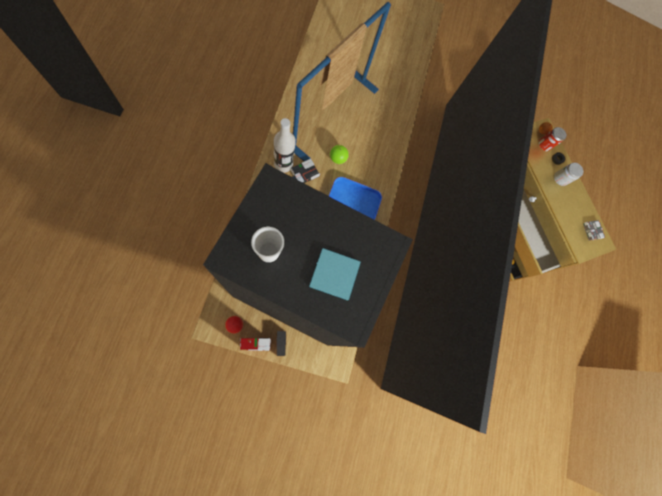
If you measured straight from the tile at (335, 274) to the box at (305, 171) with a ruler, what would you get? Approximately 0.75 m.
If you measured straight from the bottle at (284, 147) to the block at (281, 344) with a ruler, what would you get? Approximately 0.70 m.
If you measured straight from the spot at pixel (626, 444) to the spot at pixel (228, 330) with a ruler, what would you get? Approximately 1.93 m.
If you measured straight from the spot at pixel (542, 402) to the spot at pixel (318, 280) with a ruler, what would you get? Approximately 1.94 m.
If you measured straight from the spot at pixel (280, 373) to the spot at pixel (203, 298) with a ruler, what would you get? Approximately 0.57 m.
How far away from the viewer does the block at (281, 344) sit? I'd say 1.34 m.
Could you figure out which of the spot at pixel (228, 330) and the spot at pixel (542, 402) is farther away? It's the spot at pixel (542, 402).
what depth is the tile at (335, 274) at 0.88 m.
